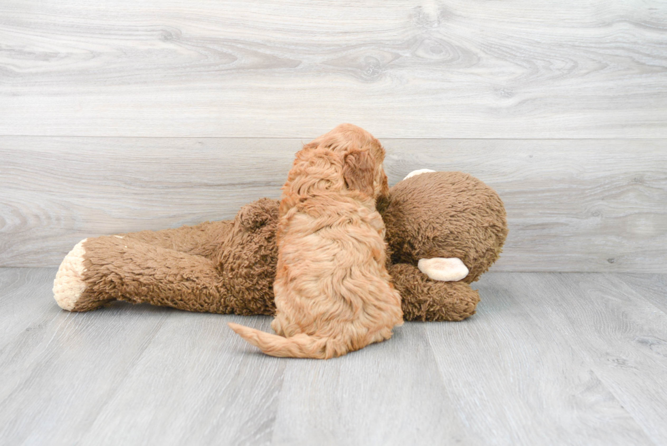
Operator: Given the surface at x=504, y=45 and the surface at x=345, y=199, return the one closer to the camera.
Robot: the surface at x=345, y=199
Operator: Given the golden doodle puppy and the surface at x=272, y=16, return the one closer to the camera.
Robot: the golden doodle puppy
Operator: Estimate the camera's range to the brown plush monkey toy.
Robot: 0.962 meters
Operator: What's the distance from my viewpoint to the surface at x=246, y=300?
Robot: 0.979 meters
